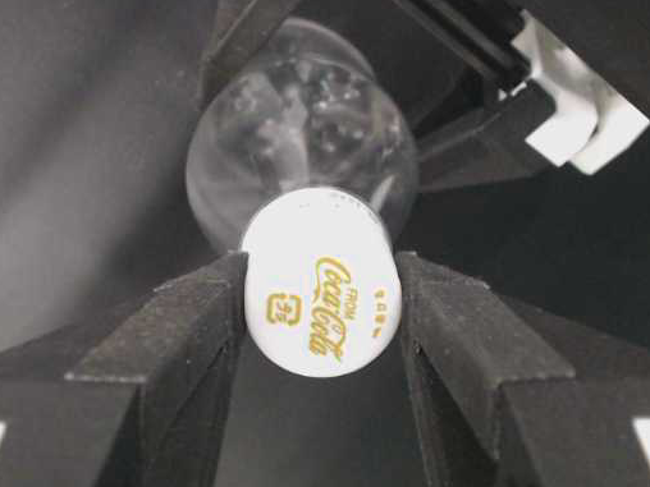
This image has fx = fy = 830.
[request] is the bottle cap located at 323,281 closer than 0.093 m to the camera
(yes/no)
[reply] no
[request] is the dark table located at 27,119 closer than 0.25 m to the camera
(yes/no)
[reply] no
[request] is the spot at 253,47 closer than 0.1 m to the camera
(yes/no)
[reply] no
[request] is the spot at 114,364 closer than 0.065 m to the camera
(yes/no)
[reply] no
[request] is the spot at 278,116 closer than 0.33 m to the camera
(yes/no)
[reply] yes
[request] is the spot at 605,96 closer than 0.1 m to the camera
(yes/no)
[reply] no
